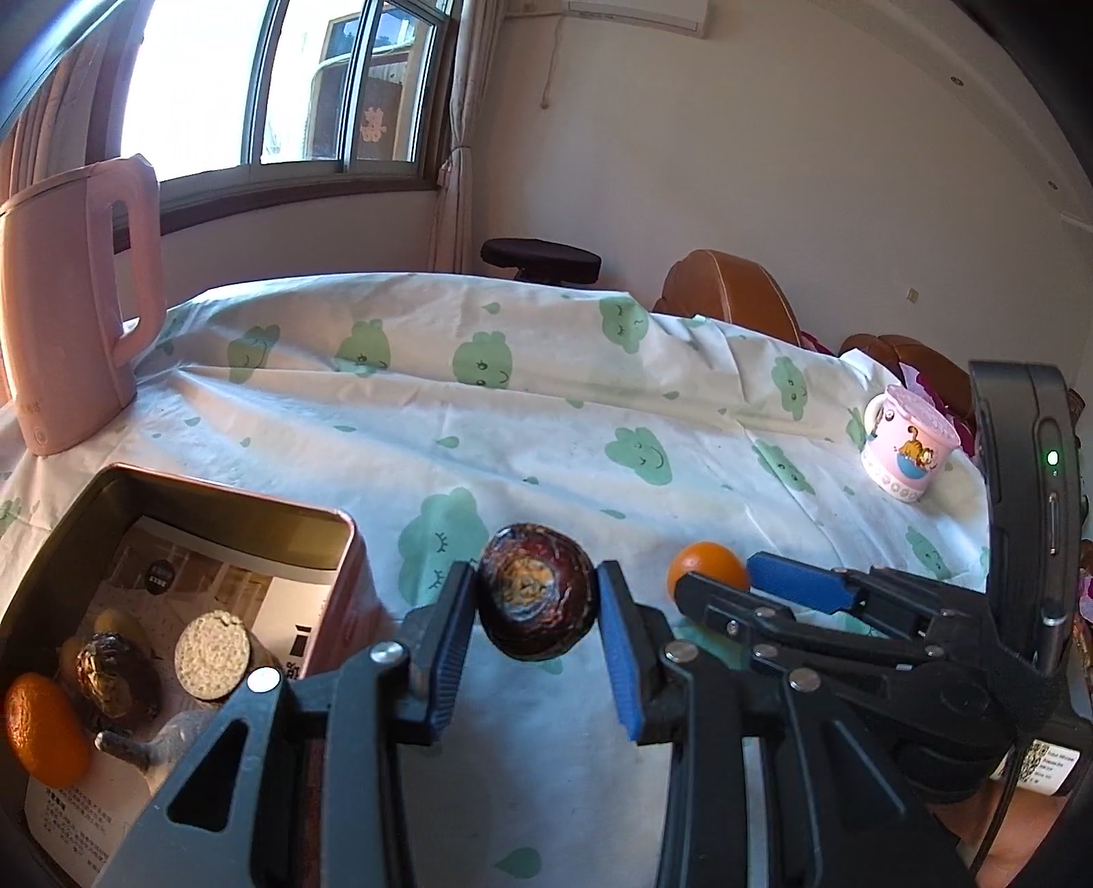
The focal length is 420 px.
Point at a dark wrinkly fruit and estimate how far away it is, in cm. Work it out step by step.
Location: (537, 591)
Endpoints: (530, 523), (542, 660)
Apparent size = sqrt((542 - 530)^2 + (660 - 523)^2) = 138 px
Actual size: about 4.0 cm
Distance = focal length * actual size / apparent size = 420 * 4.0 / 138 = 12.2 cm
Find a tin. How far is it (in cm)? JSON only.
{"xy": [328, 547], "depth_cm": 14.4}
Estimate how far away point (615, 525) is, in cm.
20.8
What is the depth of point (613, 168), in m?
1.83
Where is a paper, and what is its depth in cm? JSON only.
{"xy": [205, 574], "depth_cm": 14.0}
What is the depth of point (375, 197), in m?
1.40
